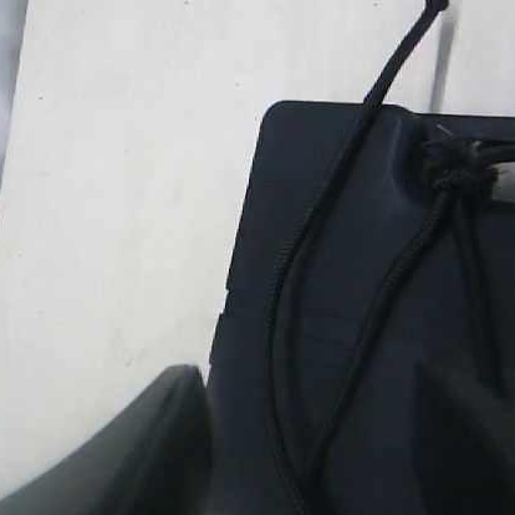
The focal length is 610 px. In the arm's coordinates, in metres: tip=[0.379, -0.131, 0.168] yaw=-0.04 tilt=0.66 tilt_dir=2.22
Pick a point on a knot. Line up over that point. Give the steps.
Knot: at (450, 167)
Going straight down, the gripper lands at: (457, 394)
Gap right in the image ≈ 0.001 m
Gap up in the image ≈ 0.091 m
Image right, in the arm's axes = (cos(yaw), sin(yaw)) = (cos(-0.04), sin(-0.04)) = (0.999, -0.040)
Image up, in the arm's axes = (-sin(yaw), cos(yaw)) = (0.040, 0.999)
Move = gap right × image right + gap up × image up = 0.001 × (0.999, -0.040) + 0.091 × (0.040, 0.999) = (0.005, 0.091) m
Goal = tip + move = (0.379, -0.131) + (0.005, 0.091) = (0.384, -0.040) m
Length of the move = √(0.005² + 0.091²) = 0.091 m
Lined up before the move (within 0.02 m)? 0.091 ≥ 0.02, so no
